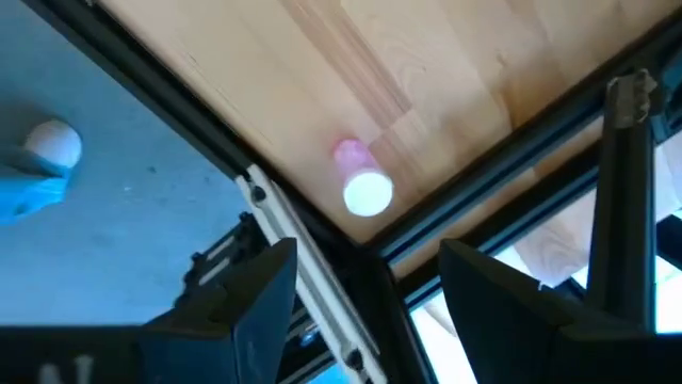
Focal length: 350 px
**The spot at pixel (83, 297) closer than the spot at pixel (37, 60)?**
no

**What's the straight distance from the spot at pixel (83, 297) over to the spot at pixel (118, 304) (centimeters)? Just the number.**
12

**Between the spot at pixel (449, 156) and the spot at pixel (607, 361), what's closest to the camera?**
spot at pixel (607, 361)

